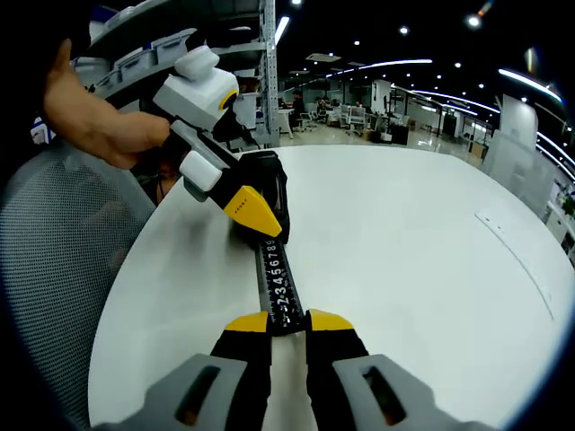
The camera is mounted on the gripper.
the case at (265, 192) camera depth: 17.7 cm.
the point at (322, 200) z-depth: 27.3 cm.
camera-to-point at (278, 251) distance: 17.4 cm.
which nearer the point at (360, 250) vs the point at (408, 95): The point at (360, 250).
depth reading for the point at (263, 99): 126.8 cm.
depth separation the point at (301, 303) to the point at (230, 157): 7.1 cm.
